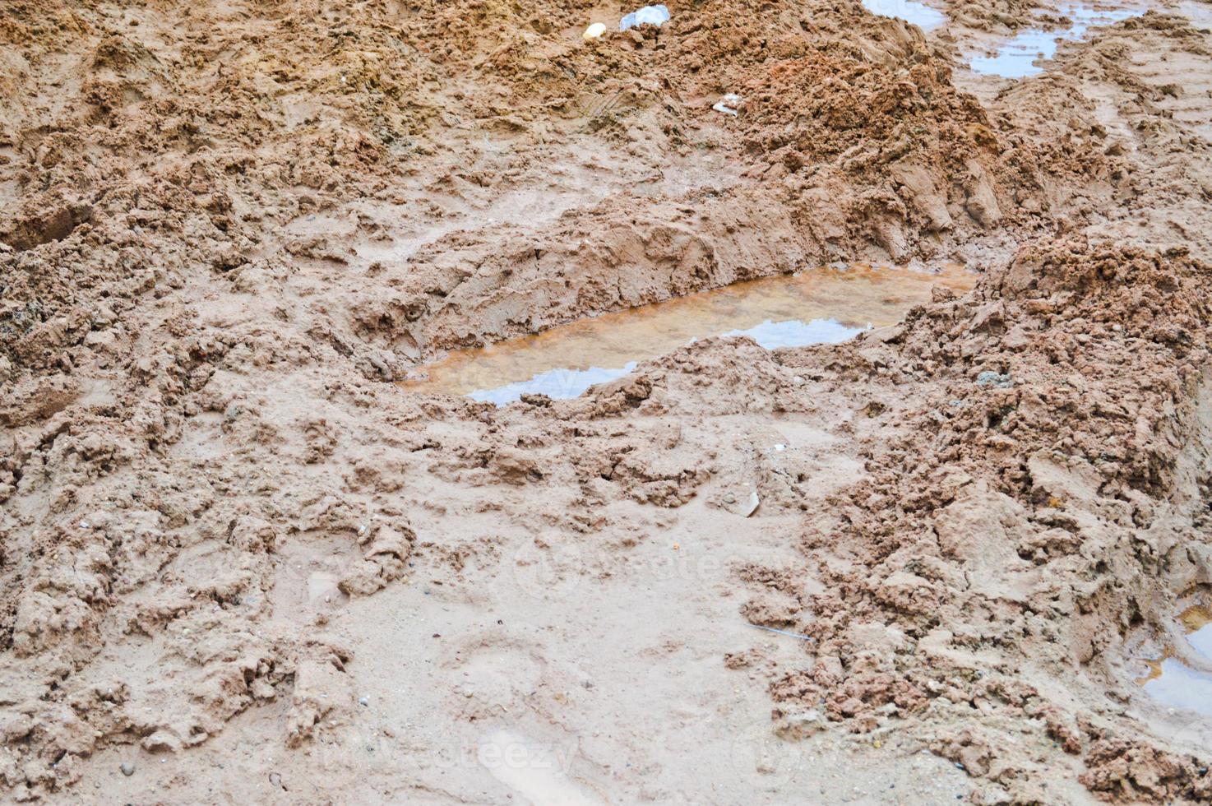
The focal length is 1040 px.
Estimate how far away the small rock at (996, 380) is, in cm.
506.2
